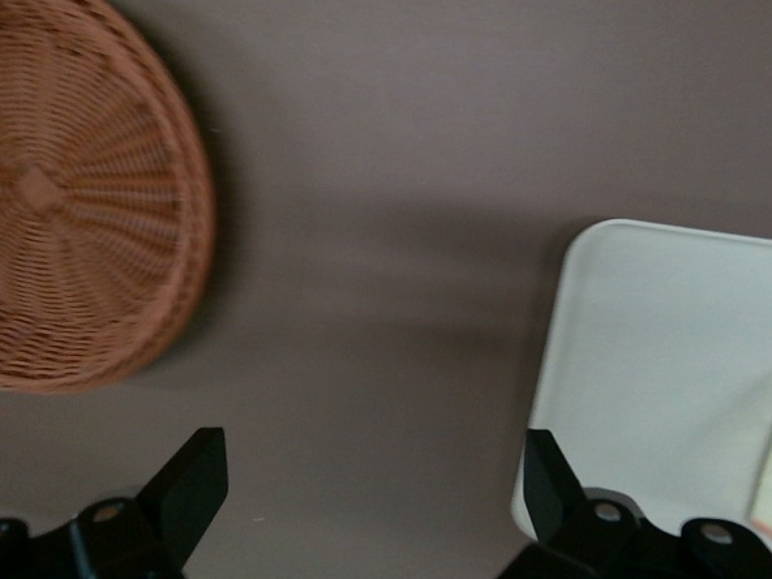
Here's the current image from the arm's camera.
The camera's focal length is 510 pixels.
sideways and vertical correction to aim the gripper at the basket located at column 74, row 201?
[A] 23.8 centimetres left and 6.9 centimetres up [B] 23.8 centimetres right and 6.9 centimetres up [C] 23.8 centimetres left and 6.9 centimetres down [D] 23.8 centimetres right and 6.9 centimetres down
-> [A]
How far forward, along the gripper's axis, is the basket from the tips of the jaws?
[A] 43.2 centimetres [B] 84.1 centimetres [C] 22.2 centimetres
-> [C]
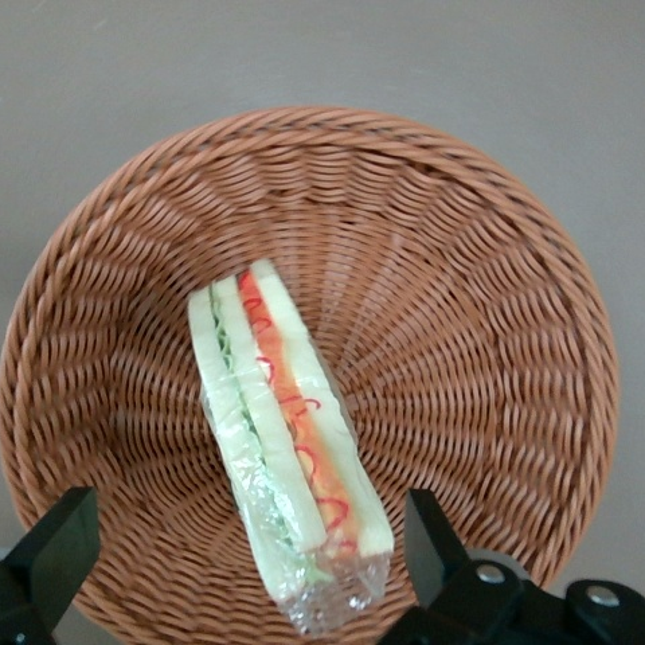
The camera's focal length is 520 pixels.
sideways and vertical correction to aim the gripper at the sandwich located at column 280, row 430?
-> 0.7 centimetres right and 0.7 centimetres up
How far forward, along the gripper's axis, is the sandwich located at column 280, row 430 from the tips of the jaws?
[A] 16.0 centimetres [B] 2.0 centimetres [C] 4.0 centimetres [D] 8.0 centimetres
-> [C]
